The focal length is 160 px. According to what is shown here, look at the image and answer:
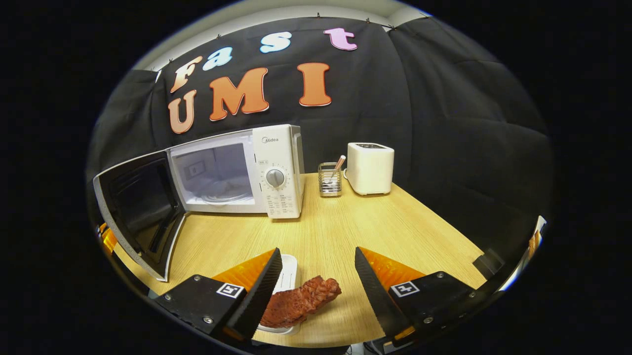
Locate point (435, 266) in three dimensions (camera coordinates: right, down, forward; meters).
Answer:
(0.200, 0.165, 0.169)

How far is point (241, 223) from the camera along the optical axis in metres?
0.367

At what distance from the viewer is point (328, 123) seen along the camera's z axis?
68.4 centimetres

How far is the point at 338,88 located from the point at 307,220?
0.669 metres

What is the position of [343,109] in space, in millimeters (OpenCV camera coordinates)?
(125, -387, 660)

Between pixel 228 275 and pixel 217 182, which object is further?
pixel 217 182

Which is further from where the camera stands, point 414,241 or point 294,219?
point 294,219

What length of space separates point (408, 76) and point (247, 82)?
846 mm

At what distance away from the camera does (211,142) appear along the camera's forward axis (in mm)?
307

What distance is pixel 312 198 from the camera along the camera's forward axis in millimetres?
491

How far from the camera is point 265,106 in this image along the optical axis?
63.3 centimetres

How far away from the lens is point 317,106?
65.2 cm

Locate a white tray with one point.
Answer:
(290, 268)

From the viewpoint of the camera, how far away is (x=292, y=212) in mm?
358

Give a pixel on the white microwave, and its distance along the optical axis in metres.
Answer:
(276,172), 0.310 metres

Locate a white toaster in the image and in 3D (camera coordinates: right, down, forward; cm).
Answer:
(370, 167), at (15.0, -4.4, 42.5)

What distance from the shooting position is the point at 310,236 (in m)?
0.311

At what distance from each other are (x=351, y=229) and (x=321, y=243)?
0.079 metres

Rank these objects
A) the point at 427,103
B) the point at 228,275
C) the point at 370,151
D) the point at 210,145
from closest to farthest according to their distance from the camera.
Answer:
the point at 228,275 < the point at 210,145 < the point at 370,151 < the point at 427,103

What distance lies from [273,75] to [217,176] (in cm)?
59.2
